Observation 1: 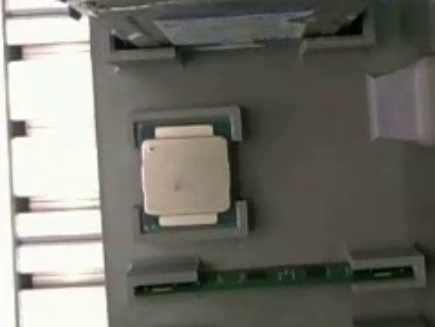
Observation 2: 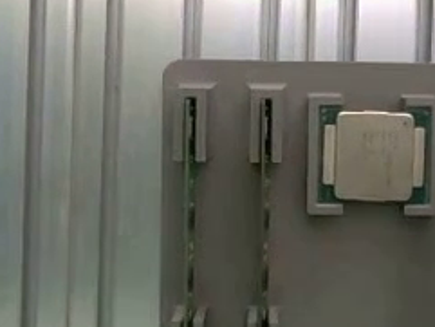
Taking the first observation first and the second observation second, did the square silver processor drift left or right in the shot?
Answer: Right
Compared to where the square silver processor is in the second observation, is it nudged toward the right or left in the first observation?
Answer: Left
